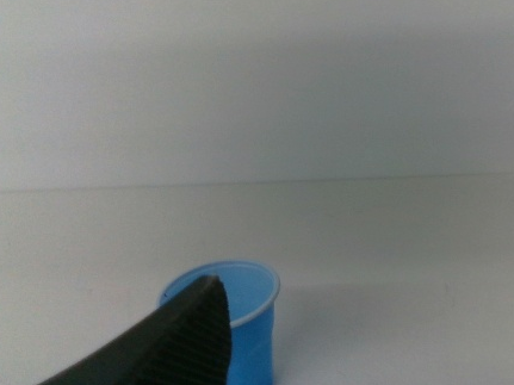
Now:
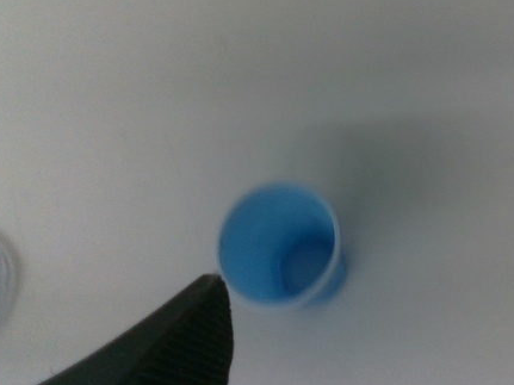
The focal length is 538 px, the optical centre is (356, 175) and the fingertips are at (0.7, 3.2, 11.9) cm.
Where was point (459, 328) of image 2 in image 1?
out of view
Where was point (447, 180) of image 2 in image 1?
[383, 324]
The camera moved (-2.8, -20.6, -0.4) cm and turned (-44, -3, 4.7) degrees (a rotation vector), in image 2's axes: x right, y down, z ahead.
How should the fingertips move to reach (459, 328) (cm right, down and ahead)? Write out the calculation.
In image 1: out of view, so can't triangulate
Depth by eye ≈ 33.9 cm
Right of the camera = (x − centre x) × depth ÷ focal length = (459 − 356) × 33.9 ÷ 538 = 6.5 cm
Down from the camera = (y − centre y) × depth ÷ focal length = (328 − 175) × 33.9 ÷ 538 = 9.6 cm
Offset = (right, down, depth) − fingertips = (6.5, 9.6, 33.9) − (0.7, 3.2, 11.9) = (5.8, 6.4, 22.0) cm
Between the fingers? no
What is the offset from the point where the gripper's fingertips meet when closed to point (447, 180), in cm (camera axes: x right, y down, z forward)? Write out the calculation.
In image 1: (383, 324)
Lens distortion: small
With the camera's turn undone = (383, 324) rotated by (44, 3, -4.7) degrees = (411, -122)
Parallax in y = -122 − 180 = -302 px
Pixels from centre = -122 − 175 = -297 px
Depth = (focal length × move down − pixels from centre × move ahead) ÷ parallax = (538 × (-20.6) − (-297) × (-0.4)) ÷ (-302) = (-11082.8 − 118.8) ÷ (-302) = -11201.6 ÷ (-302) = 37.1 cm
Right of the camera = (x − centre x) × depth ÷ focal length = (447 − 356) × 37.1 ÷ 538 = 6.3 cm
Down from the camera = (y − centre y) × depth ÷ focal length = (180 − 175) × 37.1 ÷ 538 = 0.3 cm
Offset = (right, down, depth) − fingertips = (6.3, 0.3, 37.1) − (0.7, 3.2, 11.9) = (5.6, -2.9, 25.2) cm
Between the fingers? no
